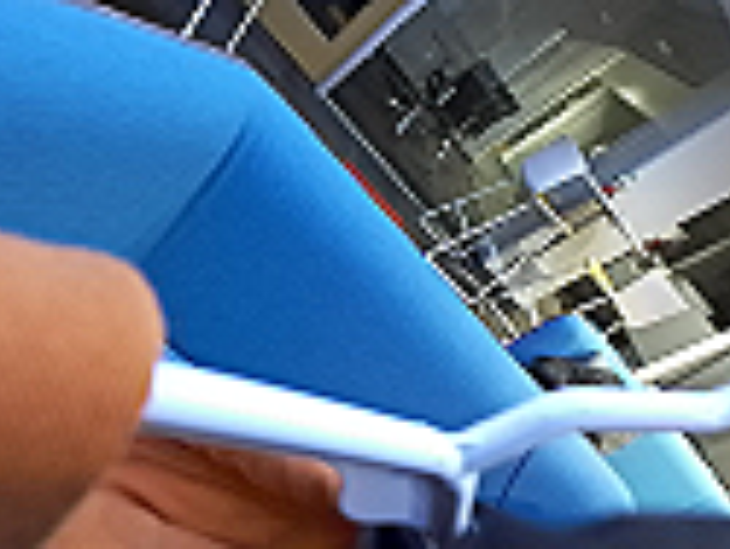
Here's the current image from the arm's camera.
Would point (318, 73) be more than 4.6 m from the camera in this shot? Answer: no
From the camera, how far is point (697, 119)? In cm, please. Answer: around 343.6 cm
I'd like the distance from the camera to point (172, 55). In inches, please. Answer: around 20.7 in
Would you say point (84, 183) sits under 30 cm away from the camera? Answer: no
